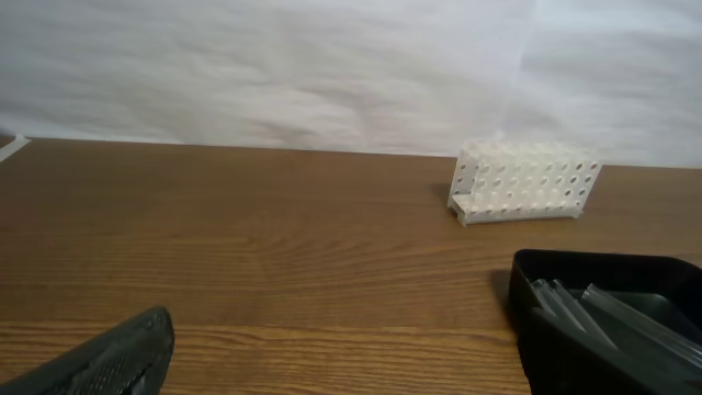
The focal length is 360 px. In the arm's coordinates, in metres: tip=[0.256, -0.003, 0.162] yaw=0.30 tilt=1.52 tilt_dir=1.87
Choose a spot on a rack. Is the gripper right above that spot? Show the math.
Rack: pixel (524, 182)
Where the gripper would land: below the image
Error right in the image: about 0.223 m
Error up in the image: about 0.337 m
Image right, in the arm's axes = (cos(yaw), sin(yaw)) = (cos(0.30), sin(0.30)) = (0.955, 0.296)
Image up, in the arm's axes = (-sin(yaw), cos(yaw)) = (-0.296, 0.955)
Move = error right * image right + error up * image up = 0.223 * (0.955, 0.296) + 0.337 * (-0.296, 0.955) = (0.113, 0.388) m
Target = tip + move = (0.256, -0.003) + (0.113, 0.388) = (0.369, 0.385) m
Length of the move = sqrt(0.113^2 + 0.388^2) = 0.404 m
Lined up (within 0.02 m)? 0.404 >= 0.02, so no
